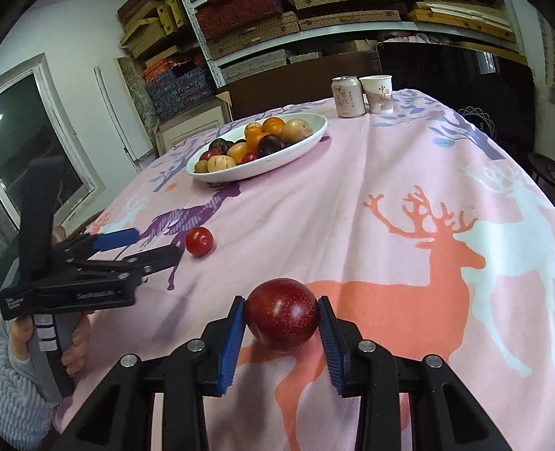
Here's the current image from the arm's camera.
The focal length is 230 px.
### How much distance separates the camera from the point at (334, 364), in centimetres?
7.1

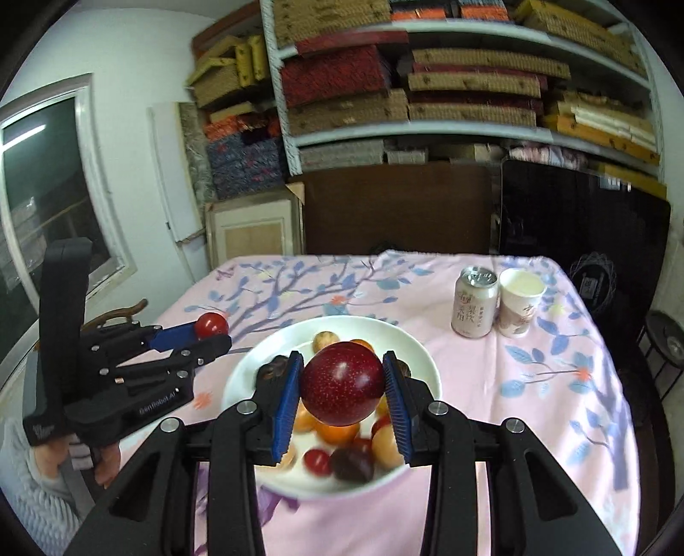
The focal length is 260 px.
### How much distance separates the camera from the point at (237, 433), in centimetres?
6.3

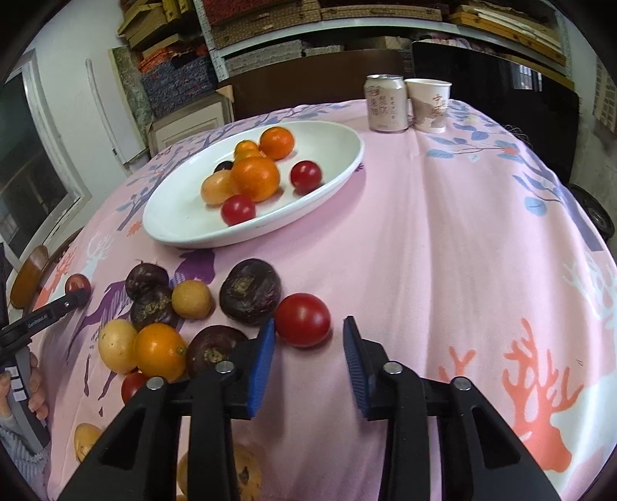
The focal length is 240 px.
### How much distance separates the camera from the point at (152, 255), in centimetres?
21.5

